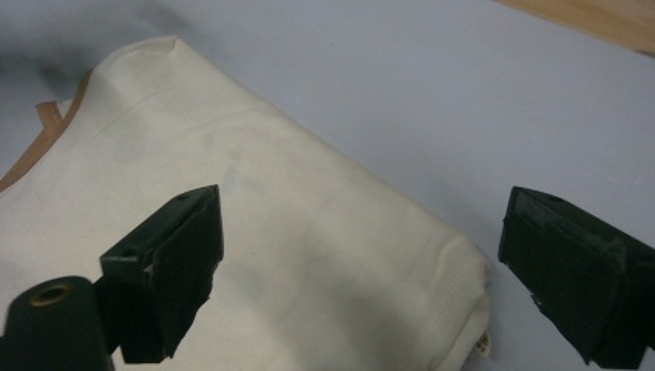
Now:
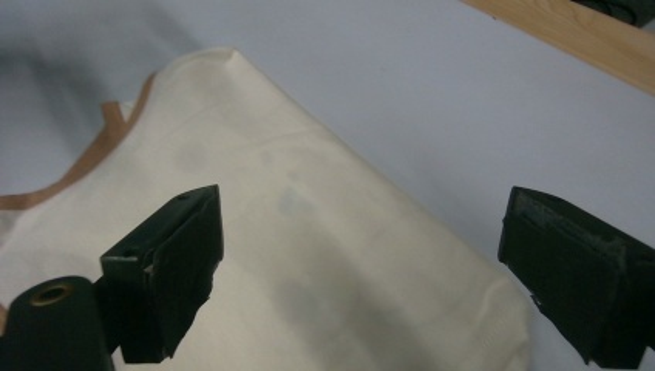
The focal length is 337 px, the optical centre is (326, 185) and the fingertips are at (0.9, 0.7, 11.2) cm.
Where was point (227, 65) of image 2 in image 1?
[169, 55]
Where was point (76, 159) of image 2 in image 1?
[12, 165]
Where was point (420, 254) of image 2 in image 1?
[371, 220]
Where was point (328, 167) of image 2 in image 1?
[271, 142]
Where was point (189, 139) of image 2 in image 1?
[128, 131]
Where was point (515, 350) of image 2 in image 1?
[472, 307]
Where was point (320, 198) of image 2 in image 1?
[263, 174]
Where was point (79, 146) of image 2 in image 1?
[16, 151]
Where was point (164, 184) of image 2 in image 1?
[101, 179]
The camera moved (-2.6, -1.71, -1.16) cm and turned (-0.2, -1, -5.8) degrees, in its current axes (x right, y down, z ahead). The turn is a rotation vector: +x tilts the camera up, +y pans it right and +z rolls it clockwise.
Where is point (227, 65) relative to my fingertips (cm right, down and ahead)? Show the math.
Match in image 1: (169, 55)
Lens distortion: small
Without the rotation = (169, 55) rotated by (0.2, 1, 5.8) degrees = (190, 40)
Shift in x = 190 − 227 = -37 px
Pixels from centre = 190 − 326 = -136 px
Depth = (focal length × move right − pixels from centre × move ahead) ÷ shift = (337 × (-2.6) − (-136) × (-1.16)) ÷ (-37) = (-876.2 − 157.76) ÷ (-37) = -1033.96 ÷ (-37) = 27.9 cm
Right of the camera = (x − centre x) × depth ÷ focal length = (227 − 326) × 27.9 ÷ 337 = -8.2 cm
Down from the camera = (y − centre y) × depth ÷ focal length = (65 − 185) × 27.9 ÷ 337 = -9.9 cm
Offset = (right, down, depth) − fingertips = (-8.2, -9.9, 27.9) − (0.9, 0.7, 11.2) = (-9.1, -10.6, 16.7) cm
Would the fingertips close on that exact spot? no
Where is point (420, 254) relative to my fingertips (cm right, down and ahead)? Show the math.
Match in image 1: (371, 220)
Lens distortion: small
Without the rotation = (371, 220) rotated by (0.2, 1, 5.8) degrees = (373, 224)
Shift in x = 373 − 420 = -47 px
Pixels from centre = 373 − 326 = 47 px
Depth = (focal length × move right − pixels from centre × move ahead) ÷ shift = (337 × (-2.6) − 47 × (-1.16)) ÷ (-47) = (-876.2 − (-54.52)) ÷ (-47) = -821.68 ÷ (-47) = 17.5 cm
Right of the camera = (x − centre x) × depth ÷ focal length = (420 − 326) × 17.5 ÷ 337 = 4.9 cm
Down from the camera = (y − centre y) × depth ÷ focal length = (254 − 185) × 17.5 ÷ 337 = 3.6 cm
Offset = (right, down, depth) − fingertips = (4.9, 3.6, 17.5) − (0.9, 0.7, 11.2) = (4.0, 2.9, 6.3) cm
Would the fingertips close on that exact spot? no
